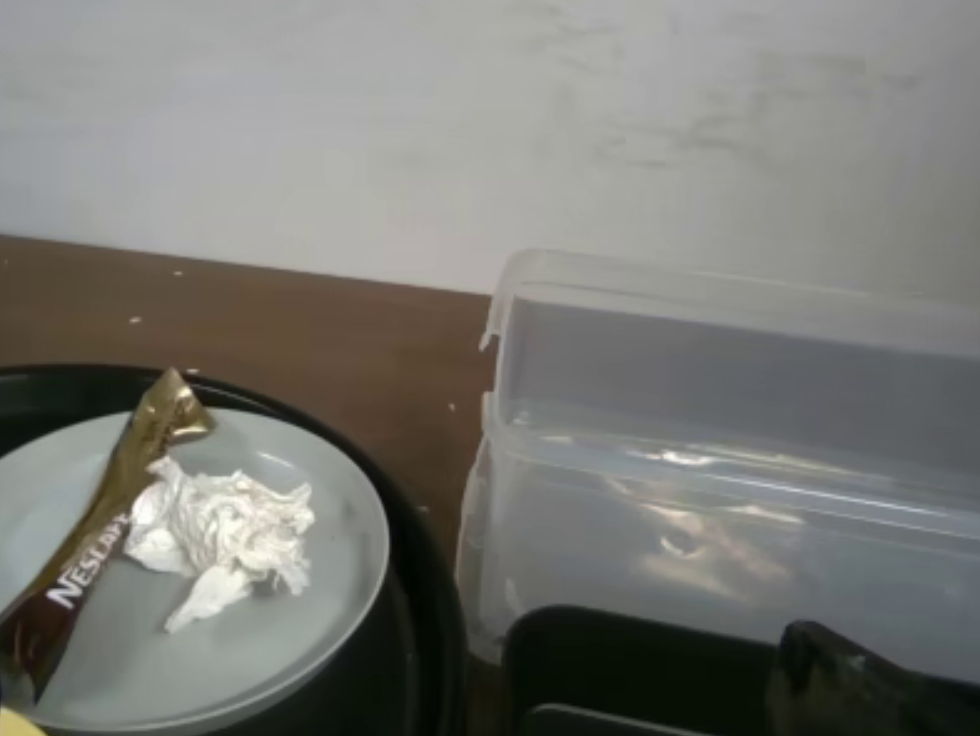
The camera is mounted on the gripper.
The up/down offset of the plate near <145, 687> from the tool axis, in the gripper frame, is 6.1 inches down.
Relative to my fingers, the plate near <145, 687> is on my left.
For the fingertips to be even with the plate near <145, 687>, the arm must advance 5.6 inches.
